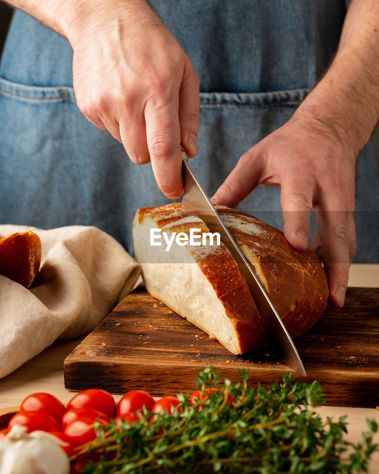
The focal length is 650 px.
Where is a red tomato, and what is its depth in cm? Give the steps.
Pixel: (35, 421)
Edge pixels: (11, 418), (59, 426)
Apparent span = √((59 - 11)² + (426 - 418)²) = 49 px
True span ≈ 3.1 cm
Distance from the camera = focal length × true span / apparent span = 650 × 3.1 / 49 = 41.1 cm
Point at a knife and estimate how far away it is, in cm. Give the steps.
Pixel: (248, 270)
Edge pixels: (181, 147), (304, 375)
Apparent span = √((304 - 181)² + (375 - 147)²) = 259 px
True span ≈ 21.8 cm
Distance from the camera = focal length × true span / apparent span = 650 × 21.8 / 259 = 54.7 cm
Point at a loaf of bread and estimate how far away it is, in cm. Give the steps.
Pixel: (222, 278)
Edge pixels: (133, 240), (323, 308)
Apparent span = √((323 - 133)² + (308 - 240)²) = 202 px
True span ≈ 17.7 cm
Distance from the camera = focal length × true span / apparent span = 650 × 17.7 / 202 = 57.0 cm
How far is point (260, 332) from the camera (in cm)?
53.7
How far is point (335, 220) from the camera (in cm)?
63.3
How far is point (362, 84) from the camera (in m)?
0.733
